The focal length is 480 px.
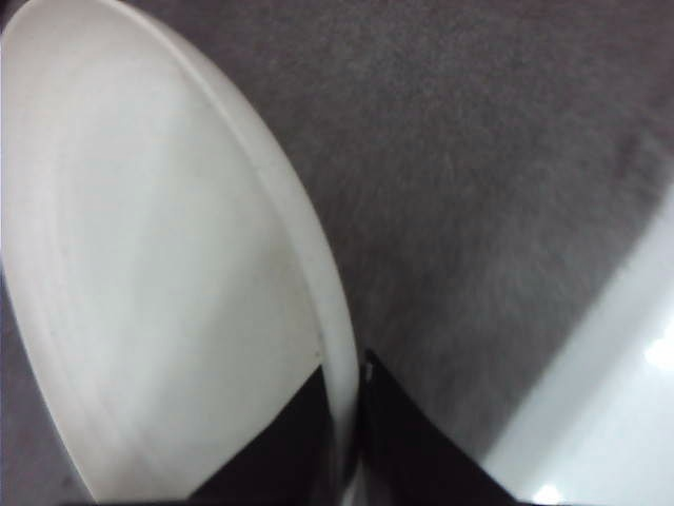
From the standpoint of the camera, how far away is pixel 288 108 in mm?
191

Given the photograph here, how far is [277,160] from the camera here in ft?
0.339

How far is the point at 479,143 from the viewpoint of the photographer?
0.560ft

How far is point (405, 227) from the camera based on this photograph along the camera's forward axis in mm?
178

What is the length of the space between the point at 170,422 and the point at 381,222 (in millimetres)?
115

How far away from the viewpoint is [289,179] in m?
0.103

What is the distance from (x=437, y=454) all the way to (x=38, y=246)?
205 mm

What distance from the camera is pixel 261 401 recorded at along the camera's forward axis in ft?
0.500

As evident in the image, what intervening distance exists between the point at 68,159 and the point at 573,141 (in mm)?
182

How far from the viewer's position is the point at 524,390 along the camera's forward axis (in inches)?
6.74

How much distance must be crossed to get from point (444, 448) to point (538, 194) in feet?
0.365

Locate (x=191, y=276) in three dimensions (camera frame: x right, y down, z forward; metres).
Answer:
(-0.052, 0.008, 0.157)

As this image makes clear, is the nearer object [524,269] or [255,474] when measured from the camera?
[255,474]

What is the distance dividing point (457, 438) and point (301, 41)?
0.163 m

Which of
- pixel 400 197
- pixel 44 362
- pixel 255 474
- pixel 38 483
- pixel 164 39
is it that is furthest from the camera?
pixel 38 483

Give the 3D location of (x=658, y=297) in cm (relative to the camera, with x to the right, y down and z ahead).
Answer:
(10.0, 1.5, 15.6)

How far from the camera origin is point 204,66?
0.121 meters

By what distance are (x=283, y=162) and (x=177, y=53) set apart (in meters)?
0.046

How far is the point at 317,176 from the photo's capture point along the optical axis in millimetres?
188

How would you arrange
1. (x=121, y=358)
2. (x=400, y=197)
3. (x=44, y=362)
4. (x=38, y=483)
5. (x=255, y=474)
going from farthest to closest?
(x=38, y=483), (x=44, y=362), (x=121, y=358), (x=400, y=197), (x=255, y=474)

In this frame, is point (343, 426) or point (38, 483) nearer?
point (343, 426)

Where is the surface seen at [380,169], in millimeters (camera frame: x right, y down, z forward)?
(11, -31, 180)

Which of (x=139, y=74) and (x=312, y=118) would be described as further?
(x=312, y=118)
